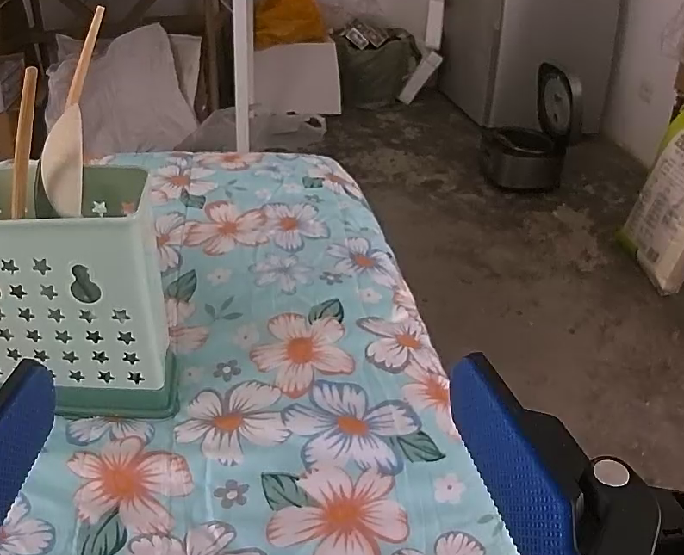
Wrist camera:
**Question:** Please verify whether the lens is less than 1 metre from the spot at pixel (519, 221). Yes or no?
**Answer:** No.

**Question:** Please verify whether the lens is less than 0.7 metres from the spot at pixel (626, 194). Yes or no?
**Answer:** No.

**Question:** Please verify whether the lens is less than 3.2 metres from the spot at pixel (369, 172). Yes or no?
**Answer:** Yes.

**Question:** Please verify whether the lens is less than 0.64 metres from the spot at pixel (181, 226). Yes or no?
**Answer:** Yes.

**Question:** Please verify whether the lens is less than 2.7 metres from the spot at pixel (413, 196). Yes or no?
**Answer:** Yes.

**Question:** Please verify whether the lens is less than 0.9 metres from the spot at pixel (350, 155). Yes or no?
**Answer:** No.

